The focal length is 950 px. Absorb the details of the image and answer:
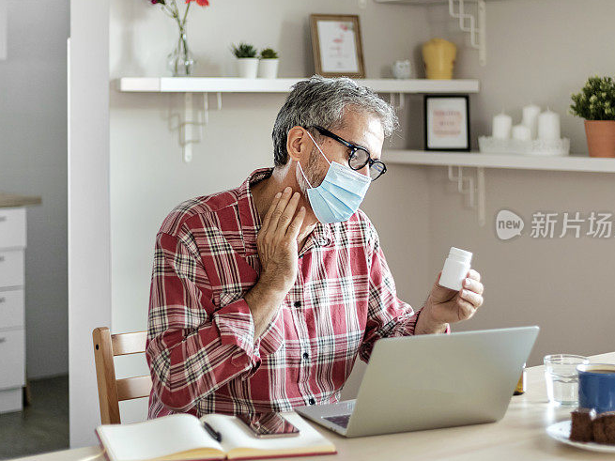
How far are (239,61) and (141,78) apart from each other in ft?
1.14

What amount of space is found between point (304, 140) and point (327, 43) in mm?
1621

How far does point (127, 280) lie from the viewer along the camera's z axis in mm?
3116

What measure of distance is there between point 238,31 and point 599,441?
2196 mm

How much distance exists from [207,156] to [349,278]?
1.33 metres

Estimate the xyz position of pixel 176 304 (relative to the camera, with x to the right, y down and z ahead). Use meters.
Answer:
(-0.24, 0.13, 1.73)

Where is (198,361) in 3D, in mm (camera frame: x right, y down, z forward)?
(-190, 229, 1668)

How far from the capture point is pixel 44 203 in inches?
180

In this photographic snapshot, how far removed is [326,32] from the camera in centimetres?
342

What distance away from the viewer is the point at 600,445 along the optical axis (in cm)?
141

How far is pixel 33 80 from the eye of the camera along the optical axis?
4.49 m

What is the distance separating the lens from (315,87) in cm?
188

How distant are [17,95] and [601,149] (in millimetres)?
2731

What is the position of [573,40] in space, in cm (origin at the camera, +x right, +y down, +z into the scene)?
(90, -64, 322)

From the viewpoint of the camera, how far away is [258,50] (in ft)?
10.9

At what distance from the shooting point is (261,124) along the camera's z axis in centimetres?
335

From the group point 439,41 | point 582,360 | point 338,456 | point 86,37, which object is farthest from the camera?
point 439,41

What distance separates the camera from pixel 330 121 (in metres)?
1.84

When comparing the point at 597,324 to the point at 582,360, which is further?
the point at 597,324

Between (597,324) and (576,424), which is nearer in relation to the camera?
(576,424)

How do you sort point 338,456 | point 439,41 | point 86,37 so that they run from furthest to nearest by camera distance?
point 439,41, point 86,37, point 338,456

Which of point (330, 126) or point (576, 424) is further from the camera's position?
point (330, 126)

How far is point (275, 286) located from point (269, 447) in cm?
43
